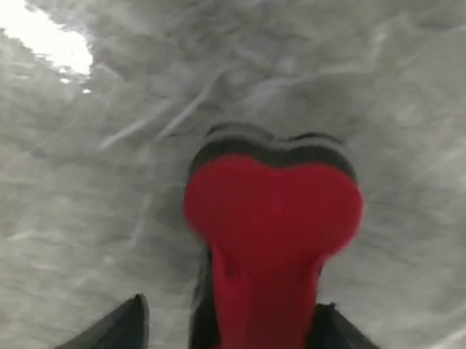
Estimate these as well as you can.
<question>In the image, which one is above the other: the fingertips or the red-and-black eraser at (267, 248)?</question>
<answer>the red-and-black eraser at (267, 248)</answer>
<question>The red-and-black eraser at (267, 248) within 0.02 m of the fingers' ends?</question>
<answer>no</answer>
